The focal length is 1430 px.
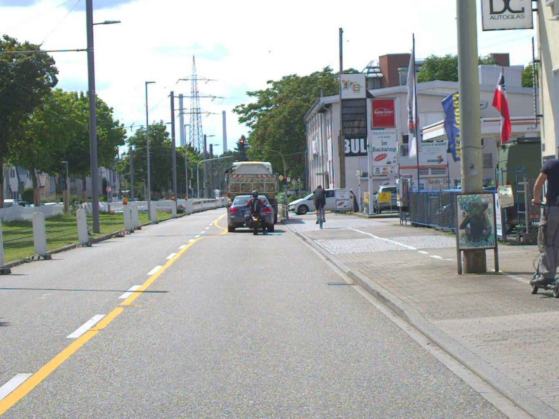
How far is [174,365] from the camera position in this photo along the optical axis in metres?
12.4

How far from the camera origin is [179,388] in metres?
10.9

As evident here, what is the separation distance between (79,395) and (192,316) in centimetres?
692

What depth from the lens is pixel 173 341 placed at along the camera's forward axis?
14.5m

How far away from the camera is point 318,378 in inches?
450

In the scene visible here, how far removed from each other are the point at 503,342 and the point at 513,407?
389cm

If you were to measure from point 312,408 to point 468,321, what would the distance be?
6287mm

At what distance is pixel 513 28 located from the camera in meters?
28.4

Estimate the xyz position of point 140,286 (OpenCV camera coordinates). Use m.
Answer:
(-2.26, 1.24, 23.34)

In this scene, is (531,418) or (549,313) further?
(549,313)

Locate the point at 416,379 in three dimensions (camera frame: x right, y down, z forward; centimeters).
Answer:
(108, 134, 1139)

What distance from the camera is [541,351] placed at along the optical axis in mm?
12879

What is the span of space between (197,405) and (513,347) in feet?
14.5

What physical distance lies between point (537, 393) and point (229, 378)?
2471 mm

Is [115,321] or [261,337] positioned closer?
[261,337]

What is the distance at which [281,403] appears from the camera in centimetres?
1006

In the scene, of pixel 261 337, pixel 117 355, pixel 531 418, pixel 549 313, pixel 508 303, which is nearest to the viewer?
pixel 531 418

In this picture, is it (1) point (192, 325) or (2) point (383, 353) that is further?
(1) point (192, 325)

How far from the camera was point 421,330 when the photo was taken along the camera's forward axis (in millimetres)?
15844

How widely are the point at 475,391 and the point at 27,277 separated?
18104 mm

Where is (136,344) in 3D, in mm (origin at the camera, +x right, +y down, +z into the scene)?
(-1407, 1317, 14072)

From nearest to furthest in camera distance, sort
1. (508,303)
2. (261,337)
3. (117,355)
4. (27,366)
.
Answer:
(27,366) → (117,355) → (261,337) → (508,303)

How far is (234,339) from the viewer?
14.6 metres
